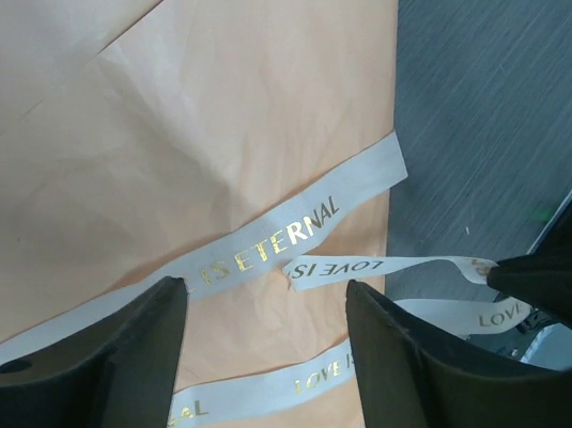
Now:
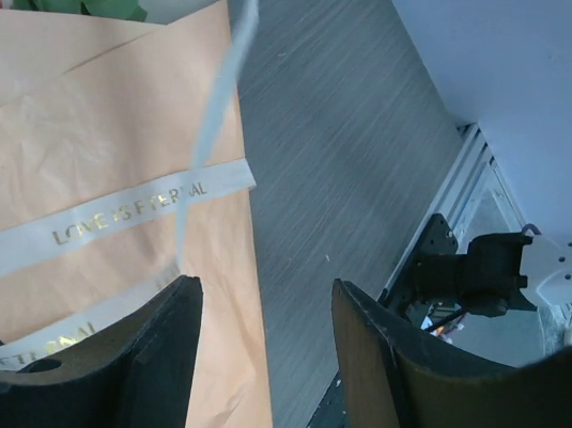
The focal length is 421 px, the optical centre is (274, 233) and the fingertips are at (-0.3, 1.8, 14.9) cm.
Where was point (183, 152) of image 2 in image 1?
[308, 153]
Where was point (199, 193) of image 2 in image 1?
[330, 215]
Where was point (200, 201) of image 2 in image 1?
[330, 227]
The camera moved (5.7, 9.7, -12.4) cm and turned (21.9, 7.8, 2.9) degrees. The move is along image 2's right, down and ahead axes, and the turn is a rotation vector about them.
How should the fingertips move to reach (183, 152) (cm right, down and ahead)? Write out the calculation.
Same point in image 1: (308, 153)
Lens distortion: small
With the camera's turn undone = (308, 153) rotated by (-21.9, -7.8, -2.9) degrees = (250, 316)
Disparity in y = 316 - 152 = 164 px
Pixels from centre = 316 - 233 = 83 px
Depth = (focal length * move down - pixels from centre * move ahead) / disparity = (421 * 9.7 - 83 * (-12.4)) / 164 = (4083.7 - (-1029.2)) / 164 = 5112.9 / 164 = 31.2 cm
Right of the camera = (x - centre x) * depth / focal length = (183 - 274) * 31.2 / 421 = -6.7 cm
Down from the camera = (y - centre y) * depth / focal length = (152 - 233) * 31.2 / 421 = -6.0 cm
From the fingertips = (right, down, depth) - fingertips = (-6.7, -6.0, 31.2) - (-0.3, 1.8, 14.9) = (-6.4, -7.8, 16.3) cm
Between the fingers? no
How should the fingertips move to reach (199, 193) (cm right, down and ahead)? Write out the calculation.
Same point in image 1: (330, 215)
Lens distortion: small
With the camera's turn undone = (330, 215) rotated by (-21.9, -7.8, -2.9) degrees = (276, 380)
Disparity in y = 380 - 193 = 187 px
Pixels from centre = 380 - 233 = 147 px
Depth = (focal length * move down - pixels from centre * move ahead) / disparity = (421 * 9.7 - 147 * (-12.4)) / 187 = (4083.7 - (-1822.8)) / 187 = 5906.5 / 187 = 31.6 cm
Right of the camera = (x - centre x) * depth / focal length = (199 - 274) * 31.6 / 421 = -5.6 cm
Down from the camera = (y - centre y) * depth / focal length = (193 - 233) * 31.6 / 421 = -3.0 cm
From the fingertips = (right, down, depth) - fingertips = (-5.6, -3.0, 31.6) - (-0.3, 1.8, 14.9) = (-5.3, -4.8, 16.7) cm
Between the fingers? no
